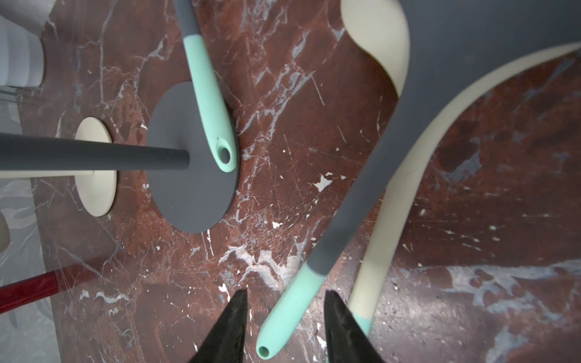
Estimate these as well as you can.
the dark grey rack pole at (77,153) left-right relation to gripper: left
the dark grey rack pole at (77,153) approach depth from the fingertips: 0.06 meters
